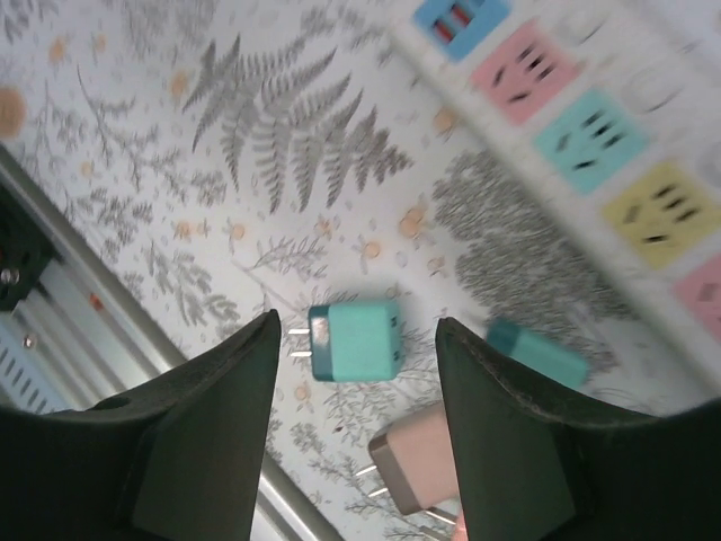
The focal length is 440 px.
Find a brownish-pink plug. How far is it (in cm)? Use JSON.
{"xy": [417, 457], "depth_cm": 21.8}
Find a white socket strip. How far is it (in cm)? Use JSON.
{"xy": [586, 123], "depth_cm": 18.8}
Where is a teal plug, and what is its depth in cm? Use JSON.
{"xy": [355, 340], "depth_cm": 22.8}
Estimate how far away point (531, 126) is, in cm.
19.6
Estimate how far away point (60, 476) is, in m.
0.047
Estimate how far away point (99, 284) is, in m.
0.318
